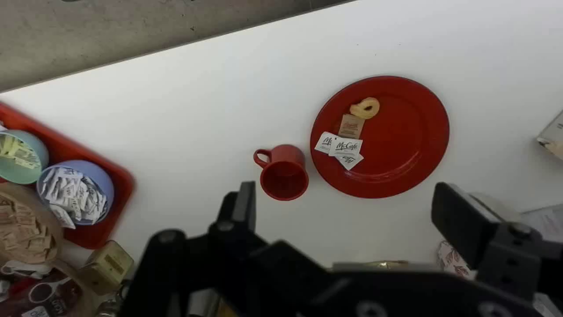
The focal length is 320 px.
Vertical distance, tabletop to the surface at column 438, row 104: 1.7 cm.
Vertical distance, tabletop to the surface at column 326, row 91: 0.0 cm.
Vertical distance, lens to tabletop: 59.0 cm.
